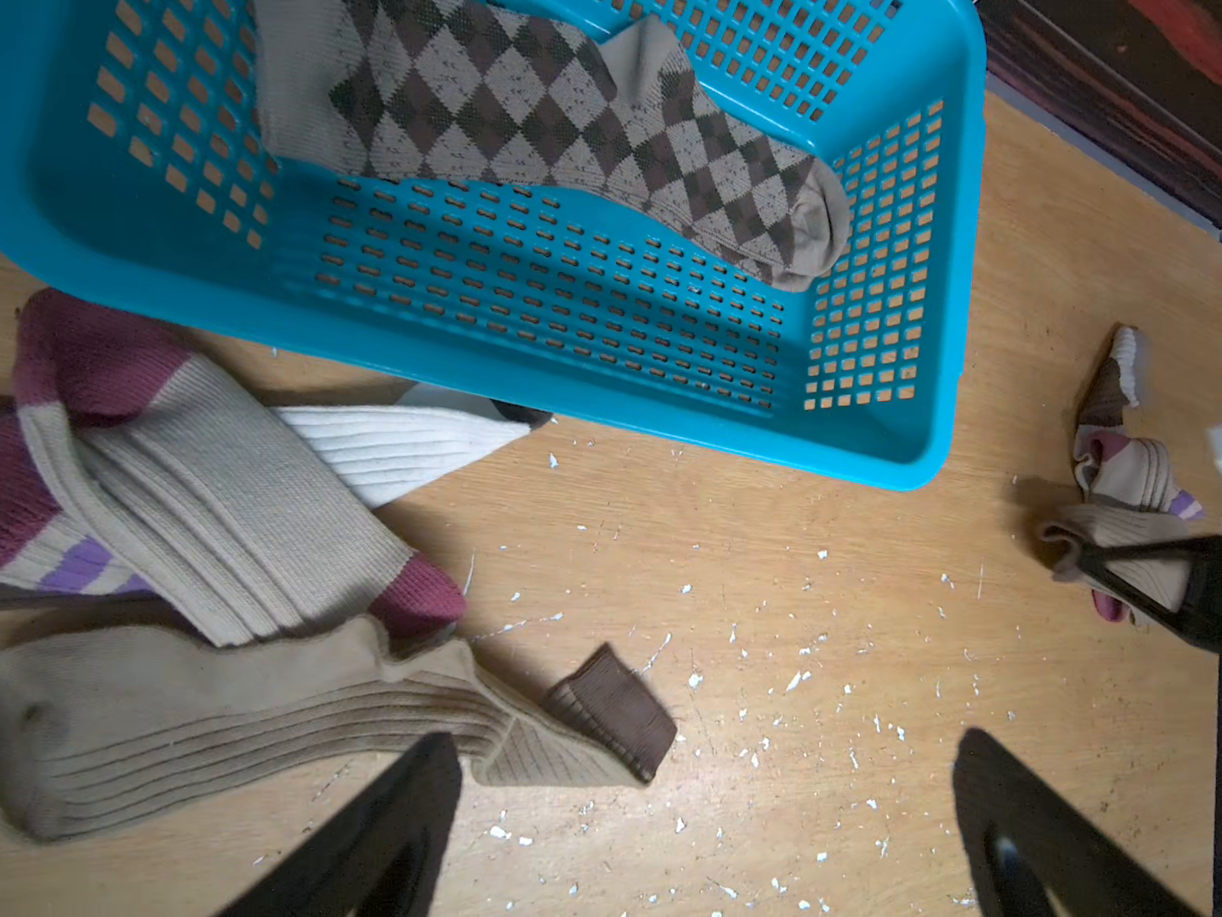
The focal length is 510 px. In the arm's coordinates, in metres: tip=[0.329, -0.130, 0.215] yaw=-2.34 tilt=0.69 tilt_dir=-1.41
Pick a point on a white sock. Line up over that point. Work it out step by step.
White sock: pixel (386, 443)
Where the gripper would land: (519, 583)
Gap right in the picture ≈ -0.065 m
Gap up in the picture ≈ 0.068 m
Picture right, in the arm's axes = (cos(yaw), sin(yaw)) = (cos(-2.34), sin(-2.34)) = (-0.696, -0.718)
Picture up, in the arm's axes = (-sin(yaw), cos(yaw)) = (0.718, -0.696)
Move = gap right × picture right + gap up × picture up = -0.065 × (-0.696, -0.718) + 0.068 × (0.718, -0.696) = (0.094, -0.001) m
Target = tip + move = (0.329, -0.130) + (0.094, -0.001) = (0.423, -0.131) m
Distance to move = √(0.094² + (-0.001)²) = 0.094 m
Lined up before moving (within 0.02 m)? 0.094 ≥ 0.02, so no
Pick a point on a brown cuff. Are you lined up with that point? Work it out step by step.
Brown cuff: pixel (619, 713)
Where the gripper would land: (519, 583)
Gap right in the picture ≈ 0.055 m
Gap up in the picture ≈ -0.073 m
Picture right, in the arm's axes = (cos(yaw), sin(yaw)) = (cos(-2.34), sin(-2.34)) = (-0.696, -0.718)
Picture up, in the arm's axes = (-sin(yaw), cos(yaw)) = (0.718, -0.696)
Move = gap right × picture right + gap up × picture up = 0.055 × (-0.696, -0.718) + (-0.073) × (0.718, -0.696) = (-0.091, 0.011) m
Target = tip + move = (0.329, -0.130) + (-0.091, 0.011) = (0.238, -0.119) m
Distance to move = √((-0.091)² + 0.011²) = 0.092 m
Lined up (within 0.02 m)? 0.092 ≥ 0.02, so no
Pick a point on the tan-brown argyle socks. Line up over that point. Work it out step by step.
Tan-brown argyle socks: pixel (561, 136)
Where the gripper would land: (519, 583)
Gap right in the picture ≈ 0.014 m
Gap up in the picture ≈ 0.230 m
Picture right, in the arm's axes = (cos(yaw), sin(yaw)) = (cos(-2.34), sin(-2.34)) = (-0.696, -0.718)
Picture up, in the arm's axes = (-sin(yaw), cos(yaw)) = (0.718, -0.696)
Move = gap right × picture right + gap up × picture up = 0.014 × (-0.696, -0.718) + 0.230 × (0.718, -0.696) = (0.155, -0.170) m
Target = tip + move = (0.329, -0.130) + (0.155, -0.170) = (0.484, -0.300) m
Distance to move = √(0.155² + (-0.170)²) = 0.230 m
Lined up before moving (within 0.02 m)? 0.230 ≥ 0.02, so no
